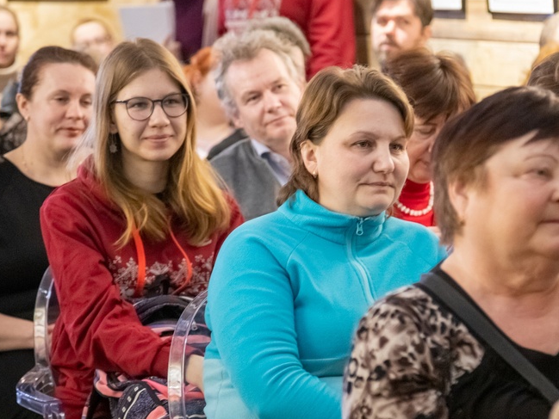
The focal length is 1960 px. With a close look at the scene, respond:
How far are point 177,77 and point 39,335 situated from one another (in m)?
0.83

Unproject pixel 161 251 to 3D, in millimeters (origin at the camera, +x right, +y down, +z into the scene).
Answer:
(-306, 109, 5093)

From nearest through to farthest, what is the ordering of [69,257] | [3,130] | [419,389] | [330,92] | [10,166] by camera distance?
[419,389]
[330,92]
[69,257]
[10,166]
[3,130]

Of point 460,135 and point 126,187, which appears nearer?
point 460,135

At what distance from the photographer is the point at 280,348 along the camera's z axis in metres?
3.69

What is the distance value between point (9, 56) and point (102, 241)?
8.11 meters

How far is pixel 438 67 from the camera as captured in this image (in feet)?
17.0

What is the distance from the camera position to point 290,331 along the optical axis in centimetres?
377

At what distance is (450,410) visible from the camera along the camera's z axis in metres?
2.91

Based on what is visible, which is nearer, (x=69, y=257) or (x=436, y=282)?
(x=436, y=282)

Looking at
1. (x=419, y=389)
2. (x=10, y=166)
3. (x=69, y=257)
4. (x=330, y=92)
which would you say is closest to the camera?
(x=419, y=389)

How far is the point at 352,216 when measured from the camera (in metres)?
4.06

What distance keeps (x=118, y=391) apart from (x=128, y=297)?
1.52 ft

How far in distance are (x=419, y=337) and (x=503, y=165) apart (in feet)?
0.98

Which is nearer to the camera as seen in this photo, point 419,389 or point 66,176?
point 419,389

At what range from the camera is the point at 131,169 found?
5318 millimetres

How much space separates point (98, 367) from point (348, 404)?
74.5 inches

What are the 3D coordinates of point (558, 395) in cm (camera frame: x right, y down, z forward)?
(41, 27, 286)

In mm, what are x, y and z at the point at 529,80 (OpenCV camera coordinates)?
(577, -299, 4526)

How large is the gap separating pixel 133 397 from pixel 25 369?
1.18 meters

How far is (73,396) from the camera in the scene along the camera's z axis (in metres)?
4.90

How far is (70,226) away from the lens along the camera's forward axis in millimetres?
4941

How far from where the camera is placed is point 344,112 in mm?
4113
